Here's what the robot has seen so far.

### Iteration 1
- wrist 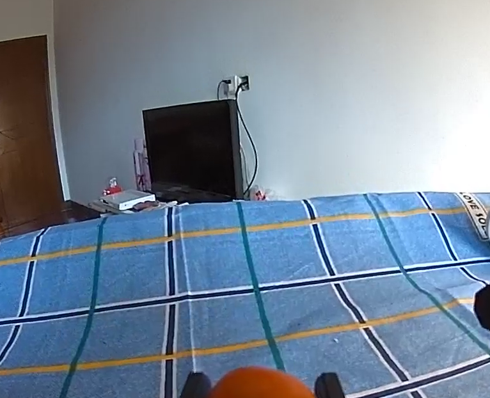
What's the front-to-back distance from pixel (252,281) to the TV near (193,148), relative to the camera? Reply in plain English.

Measured from the camera, the TV near (193,148) sits behind pixel (252,281) by 147.6 cm.

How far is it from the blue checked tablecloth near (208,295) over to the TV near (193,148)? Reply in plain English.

The blue checked tablecloth near (208,295) and the TV near (193,148) sit about 154.4 cm from each other.

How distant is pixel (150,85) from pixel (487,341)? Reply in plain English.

The distance separating pixel (487,341) and pixel (150,85) is roughly 243.5 cm.

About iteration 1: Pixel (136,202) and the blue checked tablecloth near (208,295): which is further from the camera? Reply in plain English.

Out of pixel (136,202) and the blue checked tablecloth near (208,295), the one further from the camera is pixel (136,202).

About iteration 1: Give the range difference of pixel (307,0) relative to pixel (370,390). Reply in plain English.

Depth-wise, pixel (307,0) exceeds pixel (370,390) by 119.1 cm.


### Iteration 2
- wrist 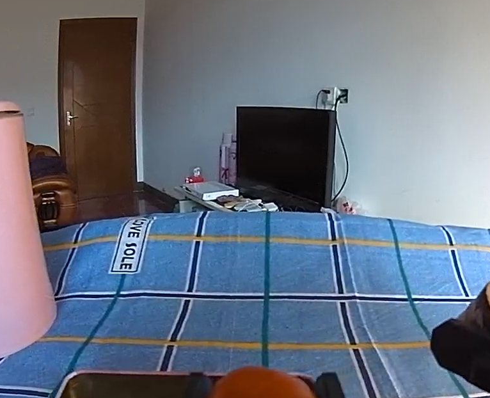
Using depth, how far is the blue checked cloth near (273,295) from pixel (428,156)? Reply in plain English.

The direct distance between the blue checked cloth near (273,295) and pixel (428,156) works out to 126.7 cm.

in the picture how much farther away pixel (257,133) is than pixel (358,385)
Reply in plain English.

Compared with pixel (358,385), pixel (257,133) is farther from the lens by 182.0 cm.

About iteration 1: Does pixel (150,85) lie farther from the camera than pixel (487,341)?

Yes

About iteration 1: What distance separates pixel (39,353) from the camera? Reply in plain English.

Pixel (39,353) is at a depth of 27.7 cm.

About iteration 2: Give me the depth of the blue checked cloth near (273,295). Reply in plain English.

The distance from the camera to the blue checked cloth near (273,295) is 38.1 cm.

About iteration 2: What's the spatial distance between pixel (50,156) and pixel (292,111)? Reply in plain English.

The direct distance between pixel (50,156) and pixel (292,111) works out to 251.1 cm.

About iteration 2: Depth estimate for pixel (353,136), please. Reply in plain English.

Pixel (353,136) is at a depth of 174.0 cm.

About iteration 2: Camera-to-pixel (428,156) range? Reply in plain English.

From the lens, pixel (428,156) is about 141.1 cm away.

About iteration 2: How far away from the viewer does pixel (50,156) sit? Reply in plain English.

The depth of pixel (50,156) is 332.2 cm.

